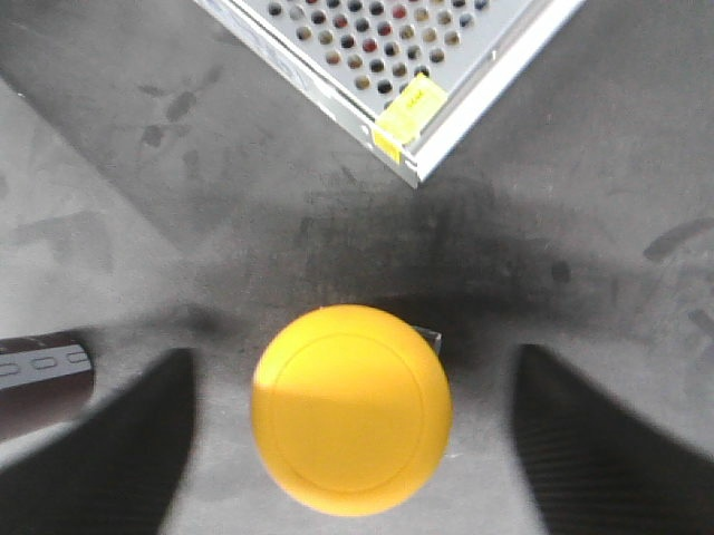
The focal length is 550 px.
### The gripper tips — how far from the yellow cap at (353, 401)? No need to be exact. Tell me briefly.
Around 1 cm to the yellow cap at (353, 401).

